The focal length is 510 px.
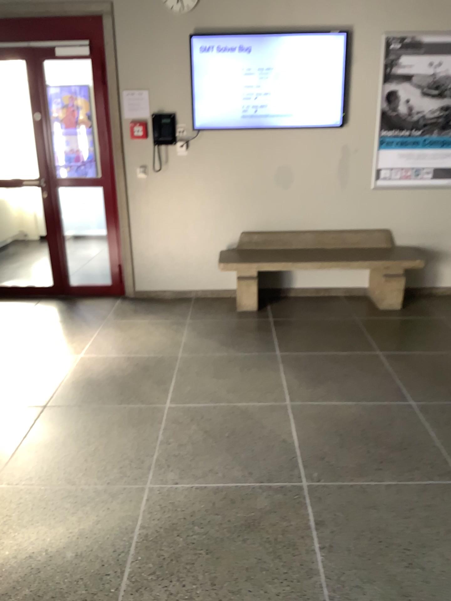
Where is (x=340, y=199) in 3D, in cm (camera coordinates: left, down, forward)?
(-101, -88, 447)

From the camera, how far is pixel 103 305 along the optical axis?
14.8ft

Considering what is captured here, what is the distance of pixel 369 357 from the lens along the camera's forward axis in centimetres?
340

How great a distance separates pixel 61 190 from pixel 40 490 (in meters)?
3.27

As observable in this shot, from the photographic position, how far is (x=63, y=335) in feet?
12.6

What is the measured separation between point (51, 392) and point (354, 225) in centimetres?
294

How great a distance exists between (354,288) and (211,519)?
3.13 m

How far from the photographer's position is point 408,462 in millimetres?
2324

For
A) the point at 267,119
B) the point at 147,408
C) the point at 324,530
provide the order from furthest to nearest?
the point at 267,119 → the point at 147,408 → the point at 324,530

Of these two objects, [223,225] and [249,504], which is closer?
[249,504]

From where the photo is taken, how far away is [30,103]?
432 centimetres

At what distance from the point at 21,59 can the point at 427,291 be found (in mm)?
4073

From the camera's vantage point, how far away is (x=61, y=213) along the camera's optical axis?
474 centimetres

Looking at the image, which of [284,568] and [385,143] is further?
[385,143]

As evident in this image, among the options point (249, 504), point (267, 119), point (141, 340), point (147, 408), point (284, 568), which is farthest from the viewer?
point (267, 119)

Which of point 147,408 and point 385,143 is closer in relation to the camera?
point 147,408

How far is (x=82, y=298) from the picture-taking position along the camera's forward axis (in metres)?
4.68

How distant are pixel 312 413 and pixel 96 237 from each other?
2973mm

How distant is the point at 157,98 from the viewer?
4.24 meters

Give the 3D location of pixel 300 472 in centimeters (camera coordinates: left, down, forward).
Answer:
(-33, 78, 227)

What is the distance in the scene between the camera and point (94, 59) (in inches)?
163

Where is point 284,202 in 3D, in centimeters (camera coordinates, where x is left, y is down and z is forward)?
(-51, -86, 448)

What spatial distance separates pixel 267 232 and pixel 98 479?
285 centimetres
